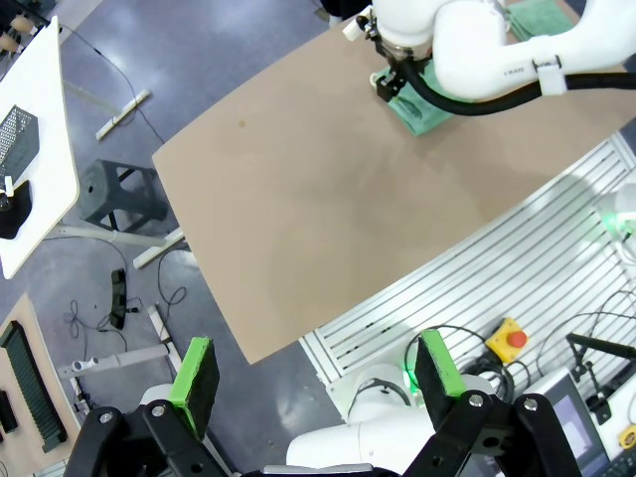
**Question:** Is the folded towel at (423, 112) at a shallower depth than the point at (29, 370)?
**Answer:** yes

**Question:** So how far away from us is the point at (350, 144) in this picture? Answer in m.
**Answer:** Estimated at 0.754 metres.

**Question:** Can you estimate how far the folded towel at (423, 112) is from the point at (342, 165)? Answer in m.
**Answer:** It's about 0.209 metres.

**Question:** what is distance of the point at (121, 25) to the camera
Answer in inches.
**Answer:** Its depth is about 87.0 inches.

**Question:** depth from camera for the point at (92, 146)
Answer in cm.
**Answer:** About 211.8 centimetres.

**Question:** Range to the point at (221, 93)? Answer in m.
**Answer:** Approximately 1.880 metres.

